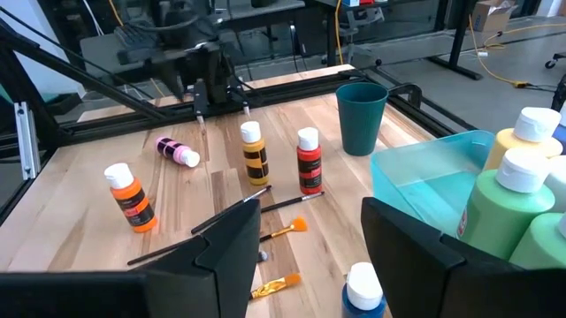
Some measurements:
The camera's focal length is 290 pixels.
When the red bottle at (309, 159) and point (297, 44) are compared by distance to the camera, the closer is the red bottle at (309, 159).
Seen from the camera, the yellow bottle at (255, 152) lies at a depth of 16.5 inches.
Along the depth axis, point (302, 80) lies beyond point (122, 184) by 16.3 inches.
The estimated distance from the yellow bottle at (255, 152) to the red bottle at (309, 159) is 3.3 inches.
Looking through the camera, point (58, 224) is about 16.5 inches away.
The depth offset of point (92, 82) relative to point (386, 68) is -105.9 inches.
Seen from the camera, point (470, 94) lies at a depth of 99.4 inches.
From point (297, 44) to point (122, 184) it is 147.7 inches.
